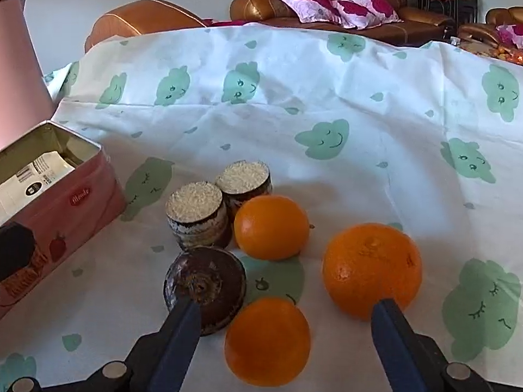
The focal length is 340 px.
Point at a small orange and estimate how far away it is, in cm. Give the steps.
Location: (272, 229)
Edge pixels: (234, 227), (308, 227)
Apparent size = 308 - 234 = 74 px
Actual size ≈ 3.9 cm
Distance = focal length · actual size / apparent size = 340 · 3.9 / 74 = 17.9 cm
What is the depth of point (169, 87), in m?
0.37
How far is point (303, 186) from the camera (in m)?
0.23
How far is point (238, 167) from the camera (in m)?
0.20
